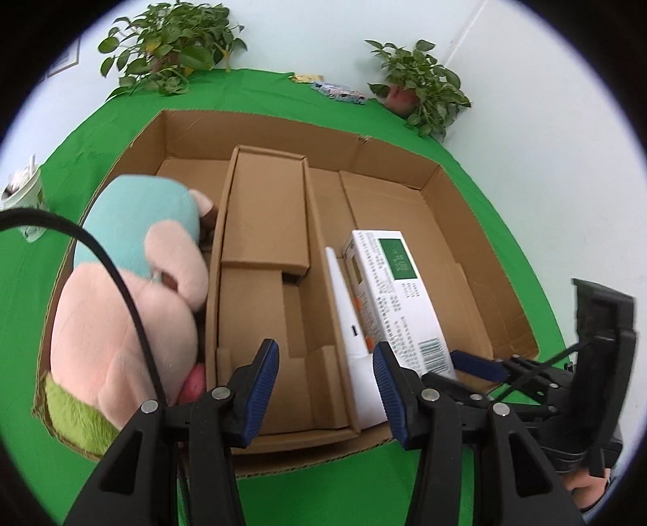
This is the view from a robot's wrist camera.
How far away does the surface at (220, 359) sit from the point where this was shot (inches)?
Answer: Estimated at 4.9 inches.
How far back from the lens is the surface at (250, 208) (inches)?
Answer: I'd say 7.9 inches.
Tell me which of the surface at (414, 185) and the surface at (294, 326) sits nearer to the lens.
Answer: The surface at (294, 326) is in front.
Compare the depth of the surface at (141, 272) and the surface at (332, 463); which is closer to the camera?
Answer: It looks like the surface at (141, 272) is nearer.
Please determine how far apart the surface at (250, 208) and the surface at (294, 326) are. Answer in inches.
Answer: 4.2 inches
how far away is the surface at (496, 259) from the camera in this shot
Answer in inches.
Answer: Maybe 11.1 inches.
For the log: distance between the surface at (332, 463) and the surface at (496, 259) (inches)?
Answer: Roughly 12.3 inches in a straight line.
